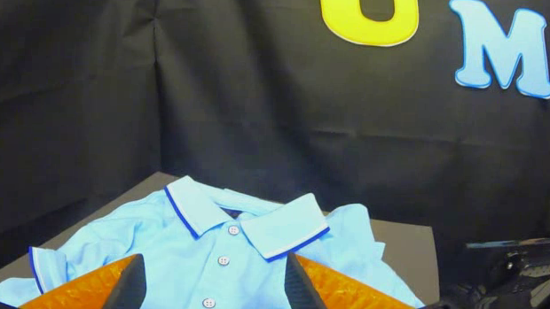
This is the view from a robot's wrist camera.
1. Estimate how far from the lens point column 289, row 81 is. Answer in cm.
That's 84.0 cm.
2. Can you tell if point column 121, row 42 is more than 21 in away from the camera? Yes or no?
Yes.
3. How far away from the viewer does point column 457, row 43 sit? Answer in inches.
Maybe 26.1 in.
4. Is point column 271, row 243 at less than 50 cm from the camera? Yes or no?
Yes.
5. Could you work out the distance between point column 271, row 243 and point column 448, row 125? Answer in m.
Roughly 0.747 m.
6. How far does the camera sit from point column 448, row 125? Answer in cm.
74.4 cm, roughly.
